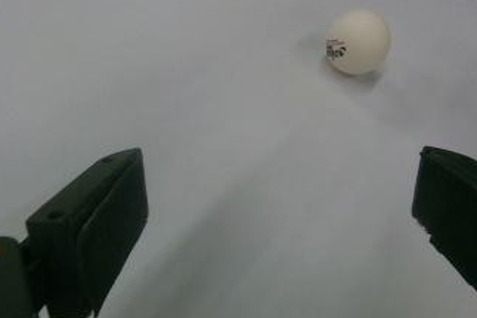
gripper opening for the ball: 3.9 centimetres
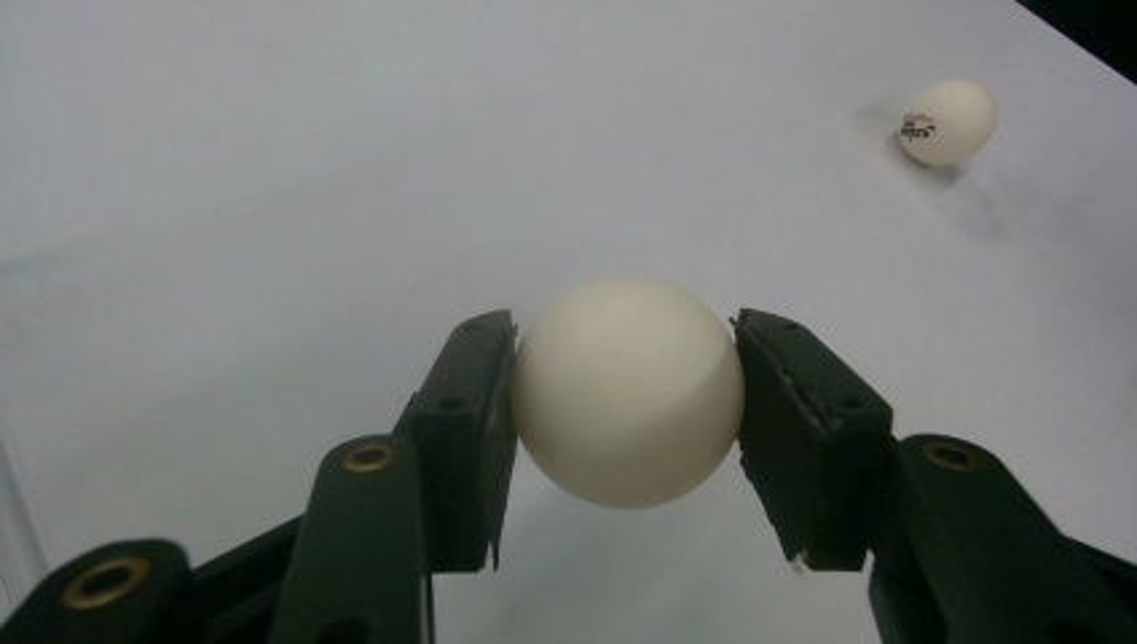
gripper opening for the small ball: 3.9 centimetres
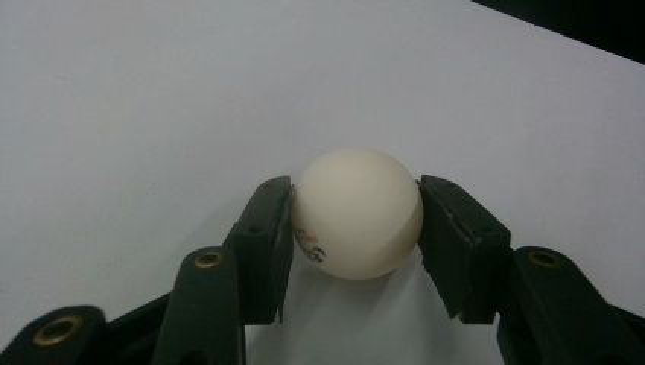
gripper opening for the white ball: 3.3 centimetres
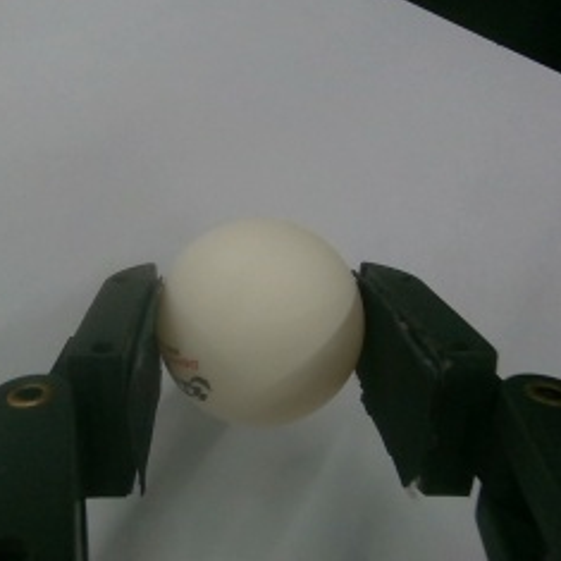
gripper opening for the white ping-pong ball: 3.3 centimetres
